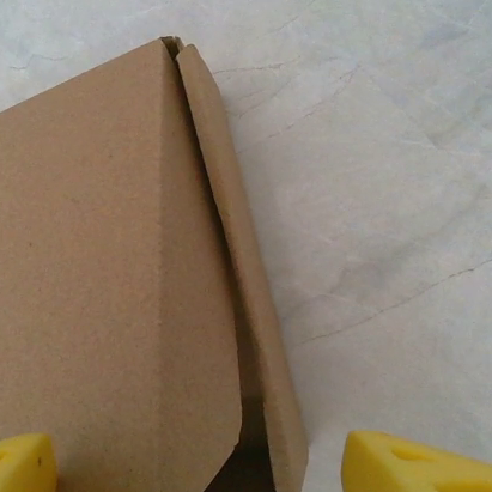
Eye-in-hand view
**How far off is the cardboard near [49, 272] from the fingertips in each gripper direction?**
left: 4.0 cm, then up: 1.7 cm, then forward: 4.8 cm

